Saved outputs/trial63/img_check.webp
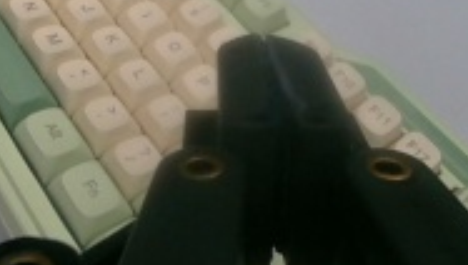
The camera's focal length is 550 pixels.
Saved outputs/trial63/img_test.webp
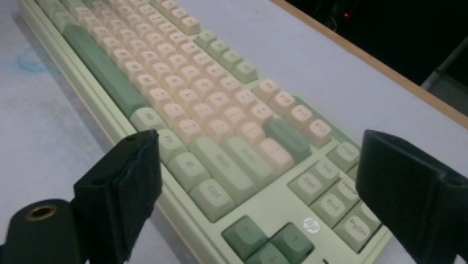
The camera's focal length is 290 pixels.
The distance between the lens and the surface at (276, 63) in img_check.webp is 4.0 inches.
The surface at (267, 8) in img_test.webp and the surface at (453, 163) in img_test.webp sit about 14.1 inches from each other.
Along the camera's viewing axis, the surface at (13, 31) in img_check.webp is 7.8 inches out.
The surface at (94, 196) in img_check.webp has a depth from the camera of 6.5 inches.
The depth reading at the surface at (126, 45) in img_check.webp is 7.9 inches.
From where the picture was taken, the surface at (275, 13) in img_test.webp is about 19.1 inches away.
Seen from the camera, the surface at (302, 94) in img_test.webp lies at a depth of 12.7 inches.
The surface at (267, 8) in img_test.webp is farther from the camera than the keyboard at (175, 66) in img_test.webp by 9.9 inches.
